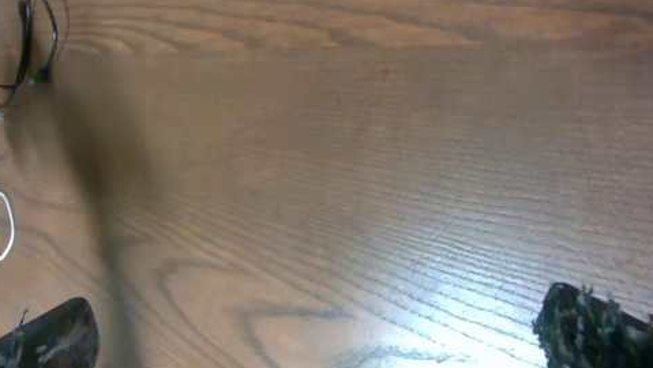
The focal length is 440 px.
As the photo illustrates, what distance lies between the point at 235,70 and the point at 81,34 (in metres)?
0.26

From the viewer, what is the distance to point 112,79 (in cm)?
45.7

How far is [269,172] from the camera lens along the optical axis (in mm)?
339

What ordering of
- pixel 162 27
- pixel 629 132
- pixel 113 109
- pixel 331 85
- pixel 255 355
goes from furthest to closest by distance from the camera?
pixel 113 109 > pixel 162 27 > pixel 255 355 > pixel 331 85 > pixel 629 132

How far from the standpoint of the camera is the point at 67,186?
518mm

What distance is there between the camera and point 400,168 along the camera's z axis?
0.919 ft

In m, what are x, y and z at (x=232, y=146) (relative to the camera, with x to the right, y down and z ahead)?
(-0.078, -0.031, 0.361)

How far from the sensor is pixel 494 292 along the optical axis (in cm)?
25.2

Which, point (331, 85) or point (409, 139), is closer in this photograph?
point (409, 139)

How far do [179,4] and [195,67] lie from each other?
6.4cm

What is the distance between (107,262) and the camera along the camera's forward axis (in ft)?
1.55

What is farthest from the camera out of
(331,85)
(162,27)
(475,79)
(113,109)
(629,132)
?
(113,109)

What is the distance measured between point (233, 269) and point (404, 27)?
227 millimetres

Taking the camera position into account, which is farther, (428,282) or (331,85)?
(331,85)

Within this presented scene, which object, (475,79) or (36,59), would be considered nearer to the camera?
(475,79)

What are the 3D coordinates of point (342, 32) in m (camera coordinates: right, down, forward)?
(0.011, -0.104, 0.299)

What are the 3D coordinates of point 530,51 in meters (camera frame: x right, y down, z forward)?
(0.108, -0.070, 0.236)

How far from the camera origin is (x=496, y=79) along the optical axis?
0.25 metres

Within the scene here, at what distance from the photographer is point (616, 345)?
0.07m

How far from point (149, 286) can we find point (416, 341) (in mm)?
276

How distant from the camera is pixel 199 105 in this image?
38.1 centimetres

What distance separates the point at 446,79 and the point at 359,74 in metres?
0.06

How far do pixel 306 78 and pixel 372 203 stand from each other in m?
0.10
